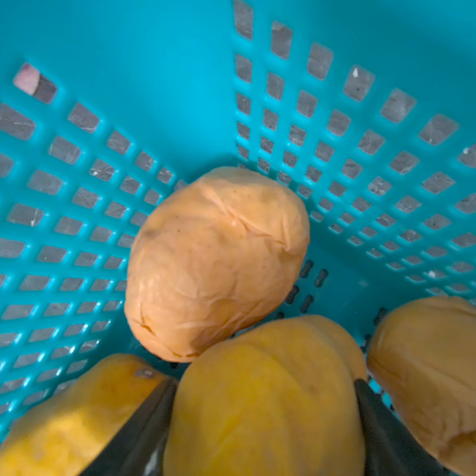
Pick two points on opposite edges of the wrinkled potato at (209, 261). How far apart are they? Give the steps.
Real size ≈ 7.8 cm
Edge pixels: (125, 312), (303, 205)
Size in pixels = √((303 − 125)² + (312 − 205)²) = 208 px
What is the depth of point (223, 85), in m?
0.08
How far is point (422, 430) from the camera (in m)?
0.10
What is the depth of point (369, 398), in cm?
8.1
